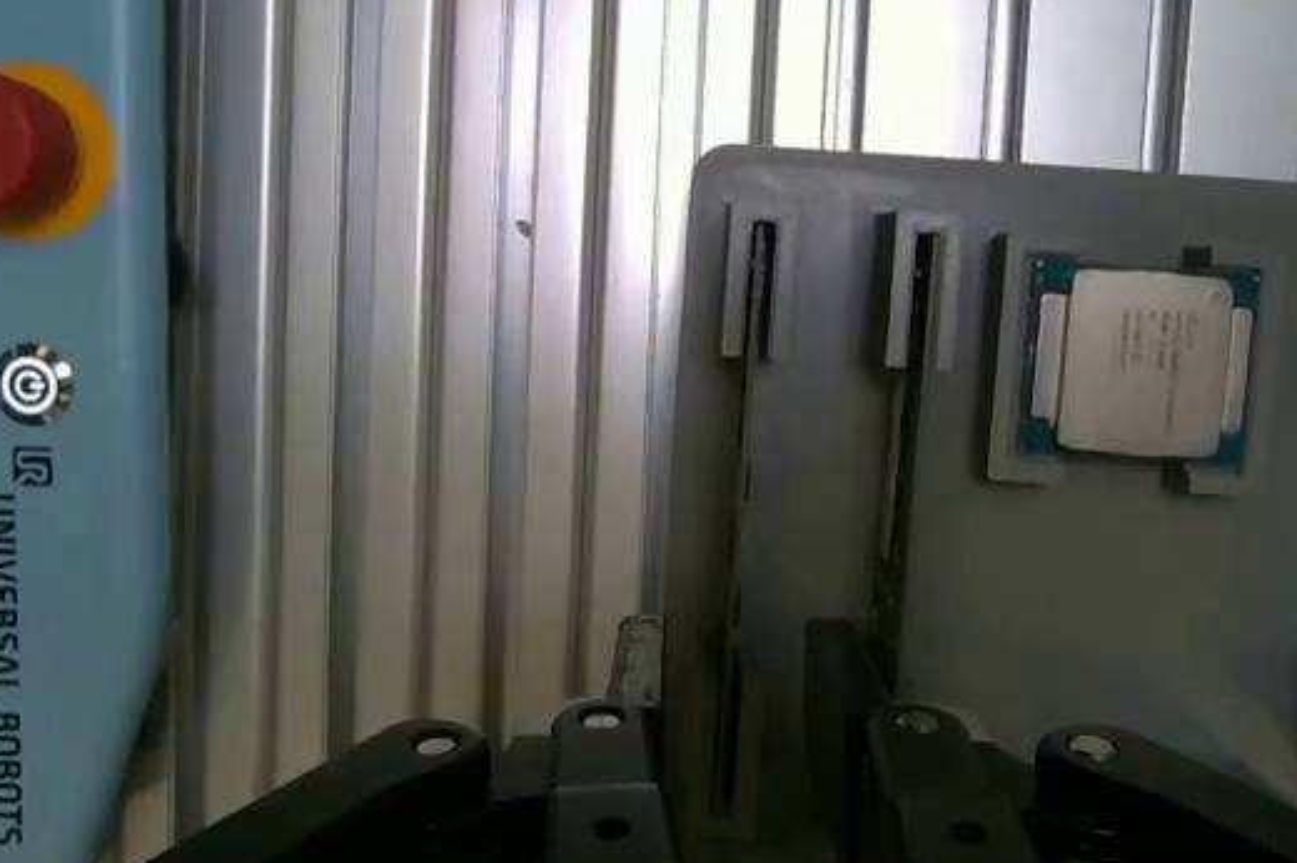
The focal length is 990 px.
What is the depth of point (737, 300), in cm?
21.9
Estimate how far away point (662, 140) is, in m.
0.247
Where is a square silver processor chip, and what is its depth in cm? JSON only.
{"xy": [1146, 357], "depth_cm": 22.4}
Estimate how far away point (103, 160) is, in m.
0.205
